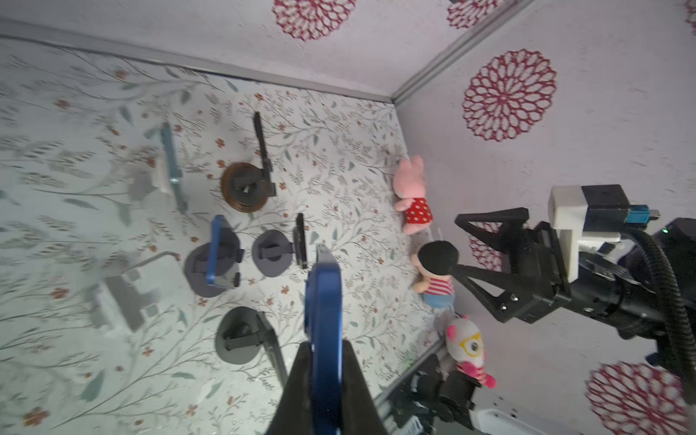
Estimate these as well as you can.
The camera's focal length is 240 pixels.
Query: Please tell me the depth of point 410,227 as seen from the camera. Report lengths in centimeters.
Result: Close to 69.1 cm.
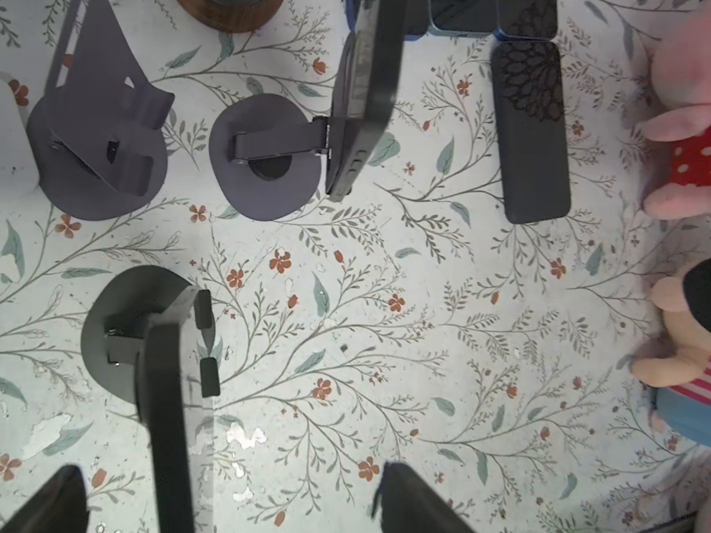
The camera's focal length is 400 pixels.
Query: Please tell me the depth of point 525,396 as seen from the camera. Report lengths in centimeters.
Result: Close to 41.9 cm.
